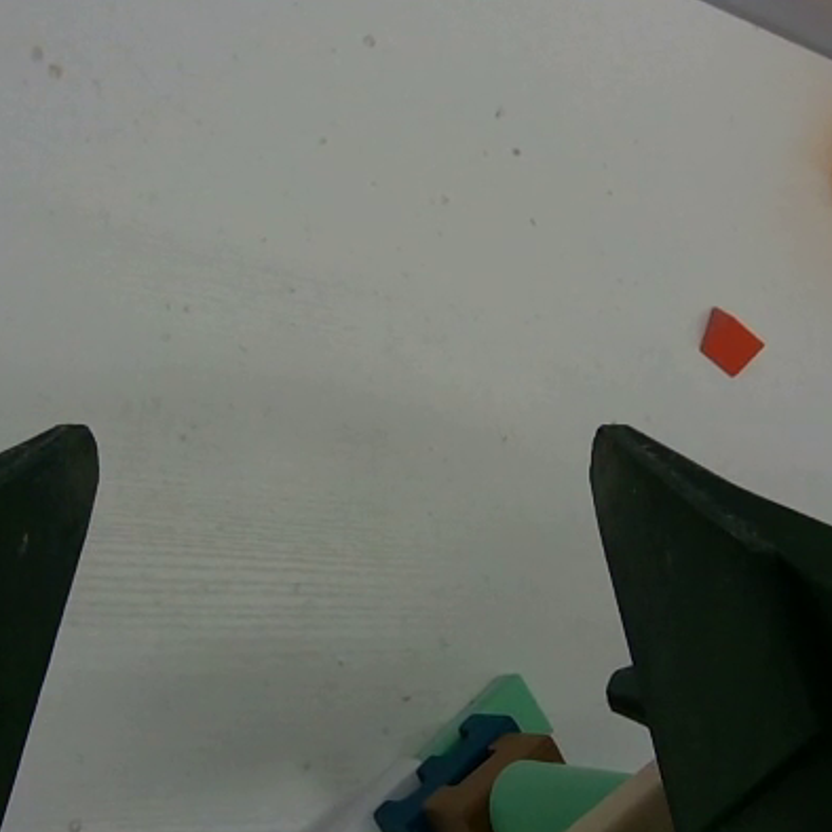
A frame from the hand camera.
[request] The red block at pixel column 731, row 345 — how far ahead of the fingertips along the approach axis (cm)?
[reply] 25.9 cm more.
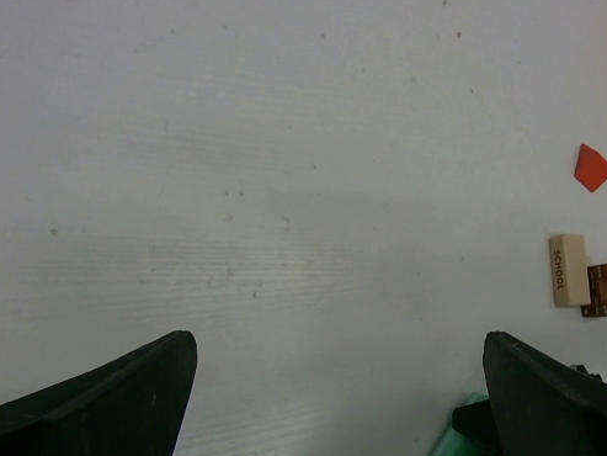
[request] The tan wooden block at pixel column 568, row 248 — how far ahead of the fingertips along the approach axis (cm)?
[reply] 20.7 cm more.
